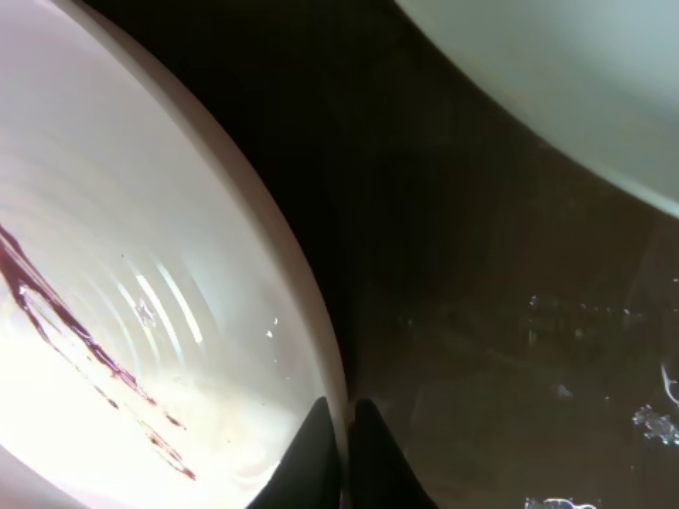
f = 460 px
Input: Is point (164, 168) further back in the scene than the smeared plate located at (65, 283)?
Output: no
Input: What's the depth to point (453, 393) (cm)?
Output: 10 centimeters
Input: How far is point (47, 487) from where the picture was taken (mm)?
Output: 148 millimeters
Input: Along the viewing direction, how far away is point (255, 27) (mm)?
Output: 81 millimeters
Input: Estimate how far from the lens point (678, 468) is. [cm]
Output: 9 centimeters
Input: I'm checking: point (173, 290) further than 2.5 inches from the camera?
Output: yes
